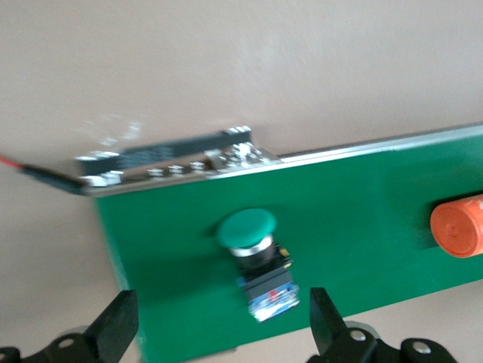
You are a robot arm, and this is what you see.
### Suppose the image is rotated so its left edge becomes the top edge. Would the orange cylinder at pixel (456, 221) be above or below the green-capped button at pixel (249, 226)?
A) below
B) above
A

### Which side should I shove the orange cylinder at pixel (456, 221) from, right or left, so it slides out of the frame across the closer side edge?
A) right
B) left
B

